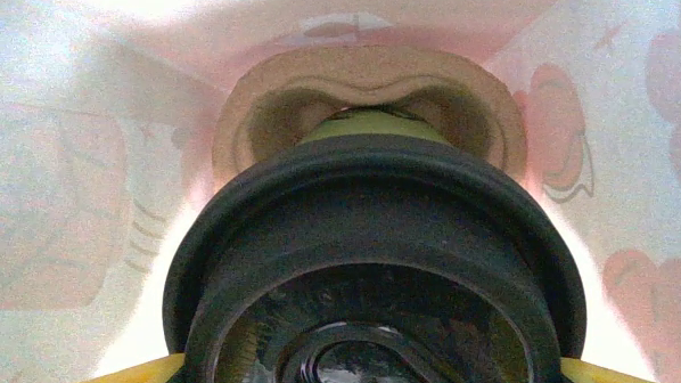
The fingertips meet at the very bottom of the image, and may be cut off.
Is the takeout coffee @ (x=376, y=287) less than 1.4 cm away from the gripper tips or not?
no

